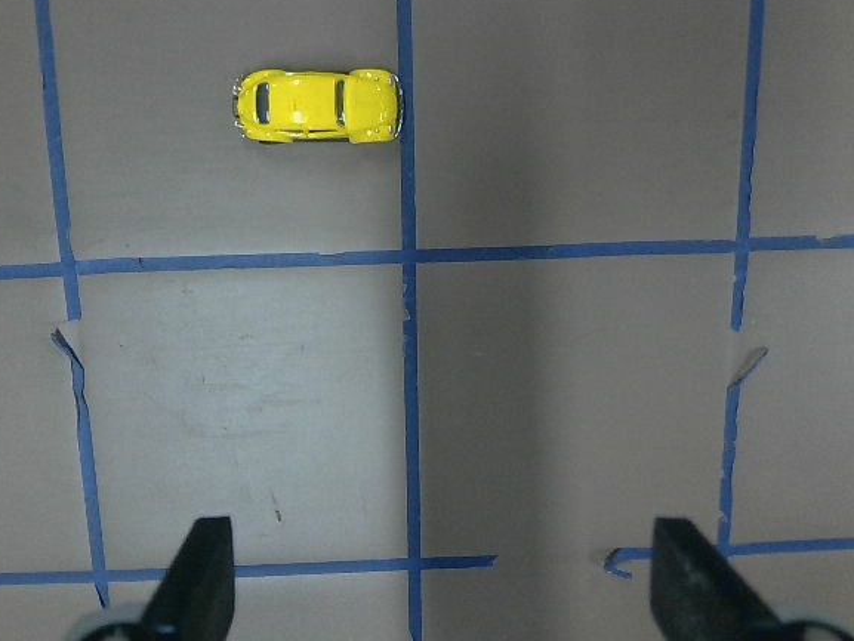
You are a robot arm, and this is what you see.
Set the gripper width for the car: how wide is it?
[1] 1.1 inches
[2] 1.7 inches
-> 2
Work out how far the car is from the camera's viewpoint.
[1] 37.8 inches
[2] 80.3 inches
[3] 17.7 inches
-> 3
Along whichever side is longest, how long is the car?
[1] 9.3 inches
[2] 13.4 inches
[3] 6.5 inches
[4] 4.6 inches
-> 4
